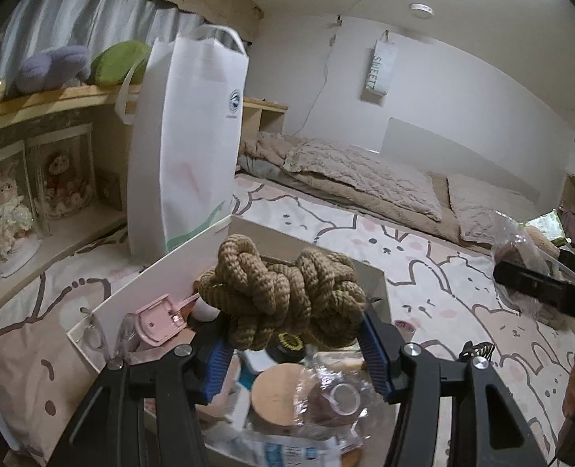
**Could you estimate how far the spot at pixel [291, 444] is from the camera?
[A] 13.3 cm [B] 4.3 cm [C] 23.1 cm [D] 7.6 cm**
A

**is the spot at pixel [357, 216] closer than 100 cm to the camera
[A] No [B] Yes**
B

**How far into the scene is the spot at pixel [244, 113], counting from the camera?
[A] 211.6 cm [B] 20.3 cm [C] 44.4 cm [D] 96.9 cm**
D

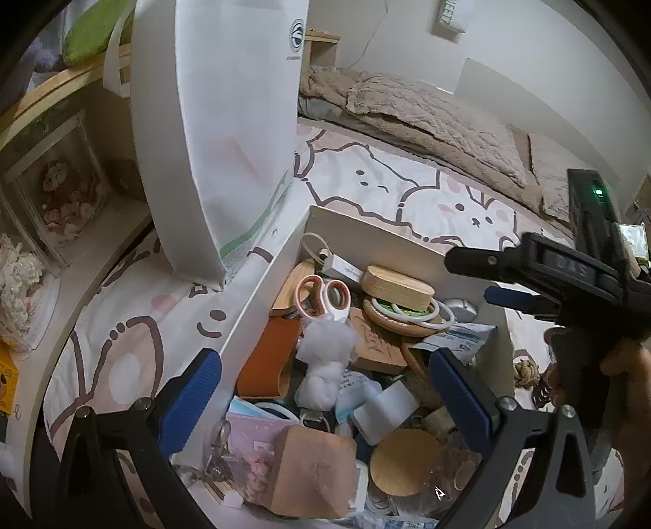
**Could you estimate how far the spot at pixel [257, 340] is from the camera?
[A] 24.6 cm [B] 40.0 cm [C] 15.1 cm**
A

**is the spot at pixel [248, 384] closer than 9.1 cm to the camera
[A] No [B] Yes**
A

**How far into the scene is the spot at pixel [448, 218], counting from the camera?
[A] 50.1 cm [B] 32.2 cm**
A

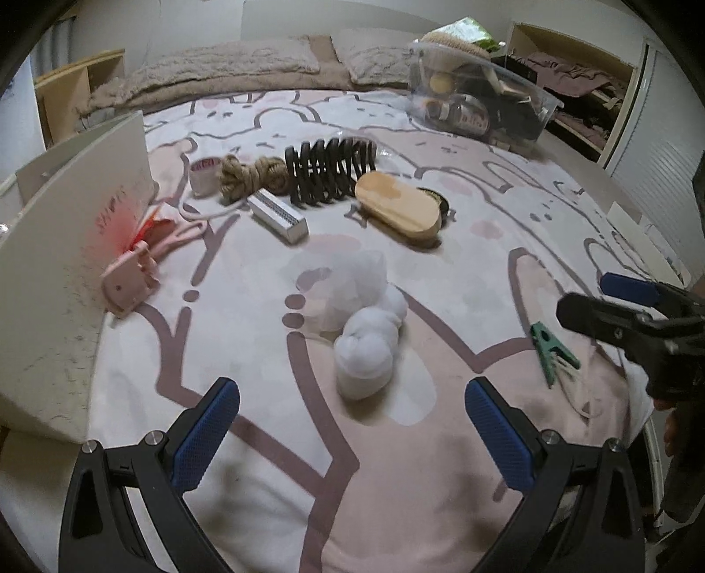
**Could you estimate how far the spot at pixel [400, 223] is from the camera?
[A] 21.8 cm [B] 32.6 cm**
A

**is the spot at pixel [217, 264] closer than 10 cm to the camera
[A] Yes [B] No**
B

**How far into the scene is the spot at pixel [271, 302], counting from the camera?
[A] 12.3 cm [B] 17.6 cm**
B

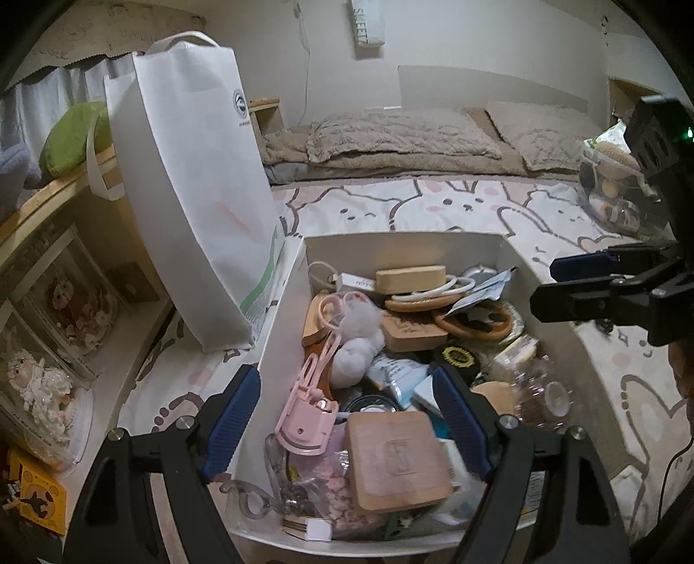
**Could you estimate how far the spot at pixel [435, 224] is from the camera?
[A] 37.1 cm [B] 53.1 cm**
B

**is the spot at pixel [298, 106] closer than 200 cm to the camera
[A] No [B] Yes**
B

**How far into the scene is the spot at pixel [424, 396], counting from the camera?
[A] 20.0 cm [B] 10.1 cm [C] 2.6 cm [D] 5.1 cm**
A

